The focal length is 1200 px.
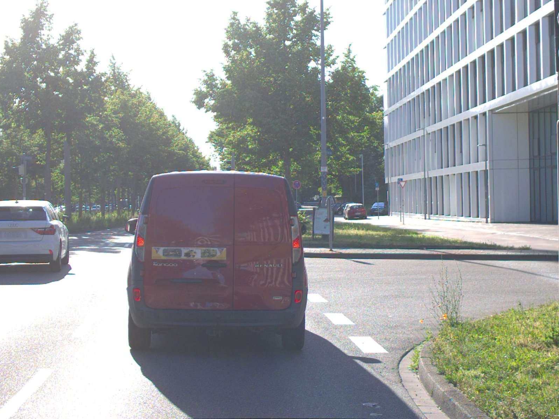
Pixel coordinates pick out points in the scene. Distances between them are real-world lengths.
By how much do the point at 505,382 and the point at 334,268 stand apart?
1513 centimetres

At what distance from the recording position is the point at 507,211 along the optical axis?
229 feet

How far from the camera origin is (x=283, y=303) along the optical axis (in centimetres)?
1106

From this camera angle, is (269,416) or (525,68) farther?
(525,68)

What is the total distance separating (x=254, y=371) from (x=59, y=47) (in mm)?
44988

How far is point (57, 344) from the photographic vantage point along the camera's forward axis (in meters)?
12.3

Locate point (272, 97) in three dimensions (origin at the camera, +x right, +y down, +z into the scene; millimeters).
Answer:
(-299, -4939, 52994)

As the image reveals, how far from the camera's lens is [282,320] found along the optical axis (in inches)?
431

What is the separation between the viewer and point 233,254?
36.0 feet

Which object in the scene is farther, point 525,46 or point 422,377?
point 525,46

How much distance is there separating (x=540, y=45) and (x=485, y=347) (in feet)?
165

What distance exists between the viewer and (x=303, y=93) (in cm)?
5226

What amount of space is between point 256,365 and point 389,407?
7.65ft

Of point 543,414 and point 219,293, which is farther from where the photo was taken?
point 219,293

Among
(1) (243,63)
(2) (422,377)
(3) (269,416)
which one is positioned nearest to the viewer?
(3) (269,416)

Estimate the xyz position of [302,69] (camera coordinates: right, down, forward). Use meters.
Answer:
(1.01, -6.07, 52.12)

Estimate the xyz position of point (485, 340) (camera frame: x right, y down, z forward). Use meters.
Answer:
(1.97, 1.25, 11.48)

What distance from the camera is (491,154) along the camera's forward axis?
72.7 m

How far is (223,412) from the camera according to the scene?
8536mm

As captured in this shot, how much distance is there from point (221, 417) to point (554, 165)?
6365 cm

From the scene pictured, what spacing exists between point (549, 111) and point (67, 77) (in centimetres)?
2976

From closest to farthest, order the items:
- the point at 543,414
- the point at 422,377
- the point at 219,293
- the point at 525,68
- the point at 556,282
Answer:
the point at 543,414
the point at 422,377
the point at 219,293
the point at 556,282
the point at 525,68

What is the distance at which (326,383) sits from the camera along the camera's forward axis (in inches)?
392
